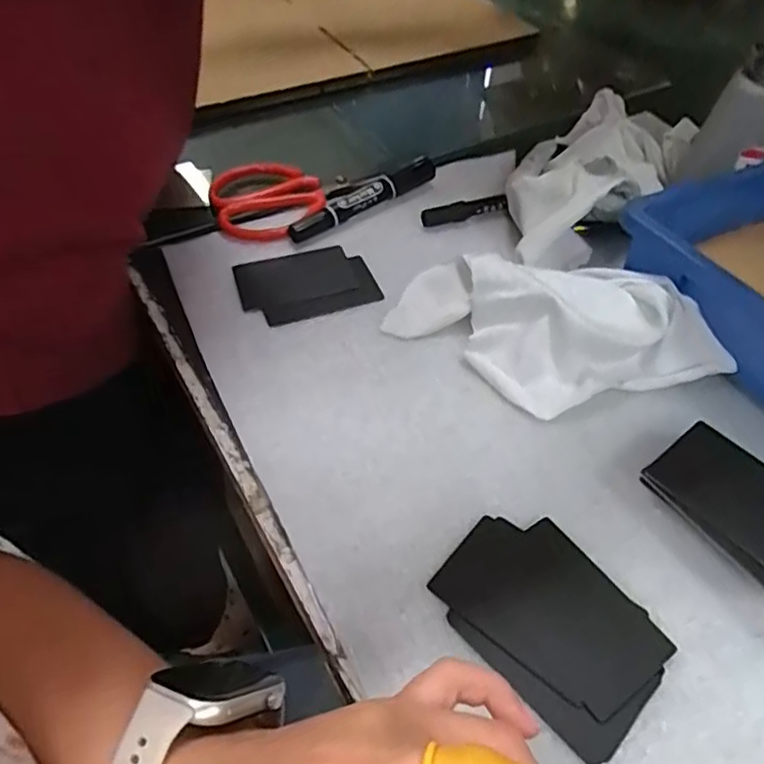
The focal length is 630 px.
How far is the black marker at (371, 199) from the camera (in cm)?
52.2
